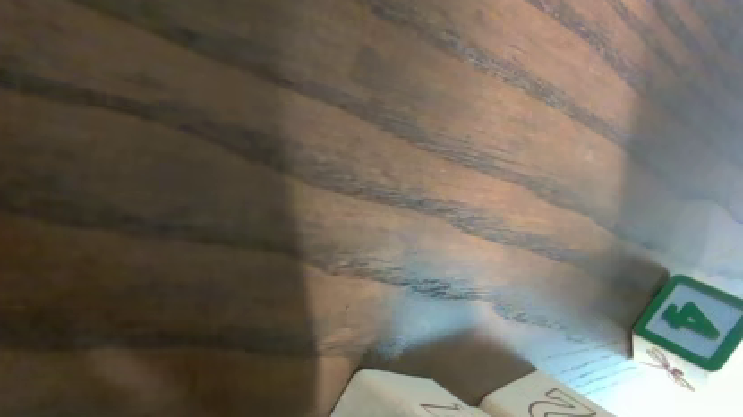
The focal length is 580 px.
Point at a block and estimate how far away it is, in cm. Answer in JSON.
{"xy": [699, 326], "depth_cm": 20.0}
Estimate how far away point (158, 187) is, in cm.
6.5
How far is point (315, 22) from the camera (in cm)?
6.8
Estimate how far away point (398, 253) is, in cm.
10.0
